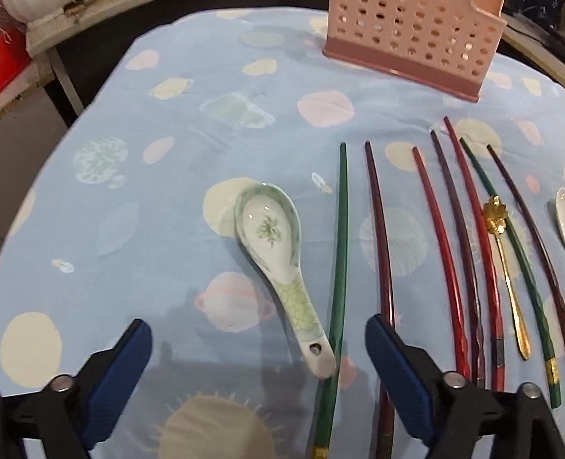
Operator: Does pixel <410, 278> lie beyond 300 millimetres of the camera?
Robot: no
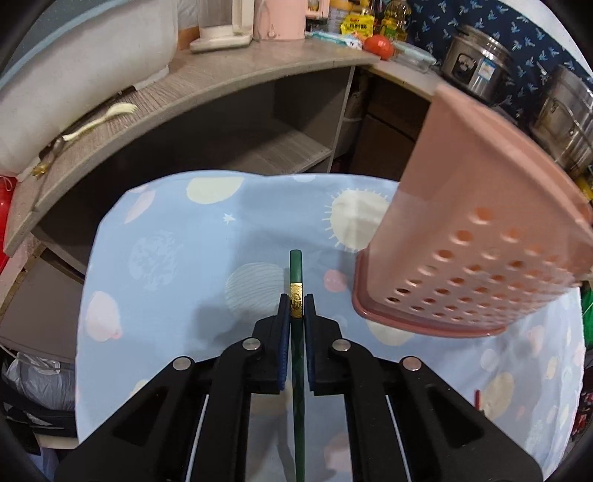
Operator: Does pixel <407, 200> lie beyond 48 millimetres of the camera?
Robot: yes
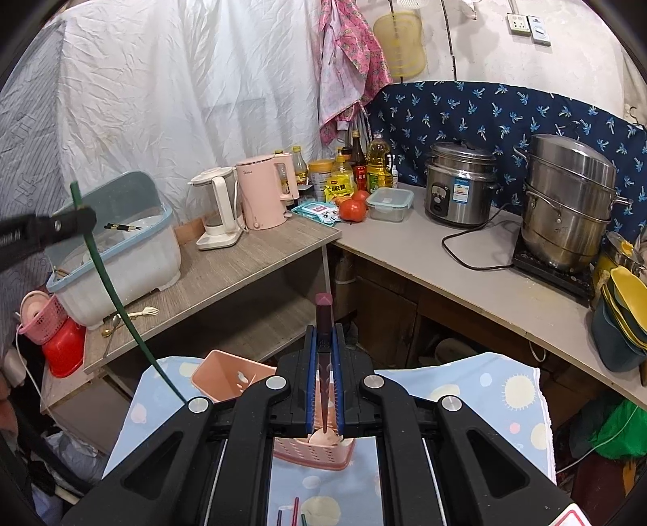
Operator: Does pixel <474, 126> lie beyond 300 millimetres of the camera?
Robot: yes
